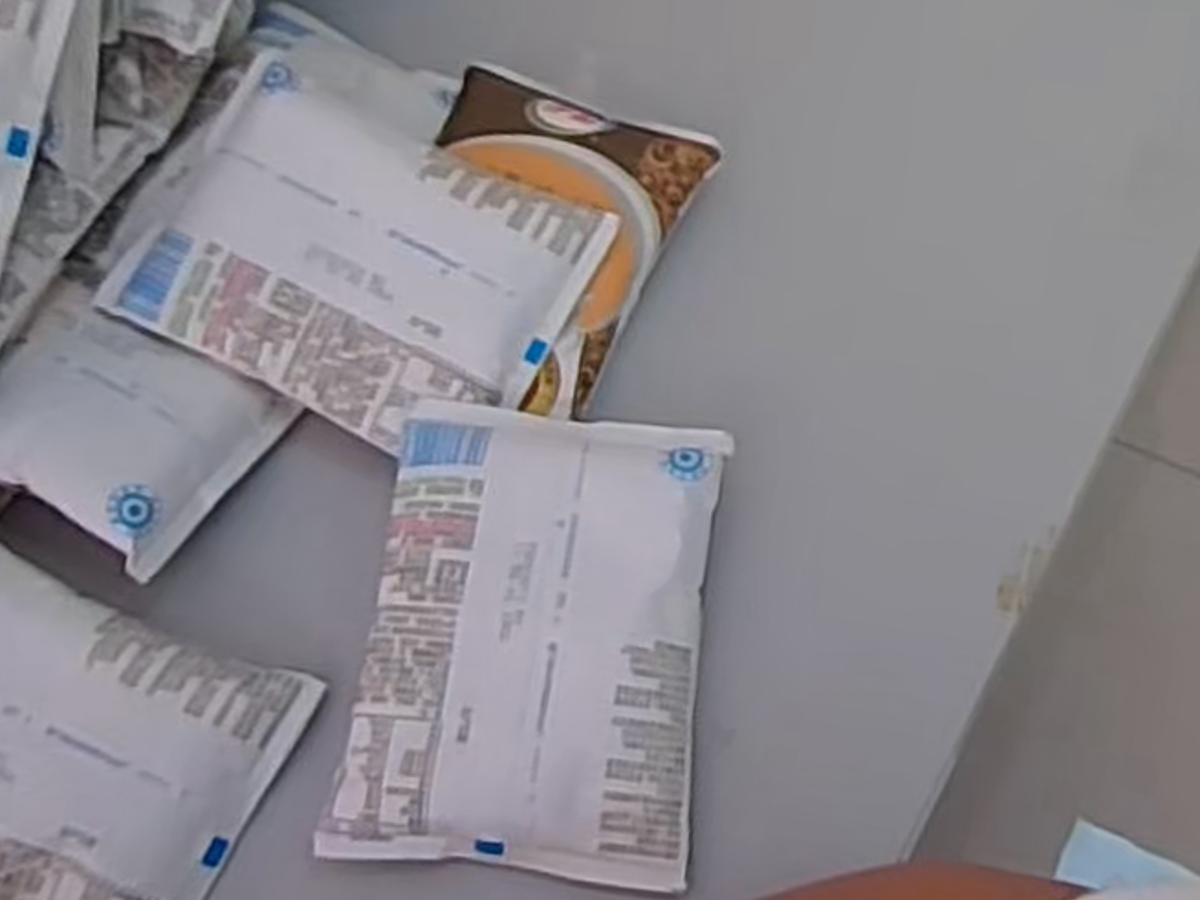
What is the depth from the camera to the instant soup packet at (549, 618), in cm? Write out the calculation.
Opposite edges: (546, 419), (500, 867)
Real size across the line of sight ≈ 12.7 cm
Size in pixels = √((546 - 500)² + (867 - 419)²) = 450 px
Focal length ≈ 1330 px
Distance from the camera = focal length × real size / size in pixels = 1330 × 12.7 / 450 = 37.5 cm
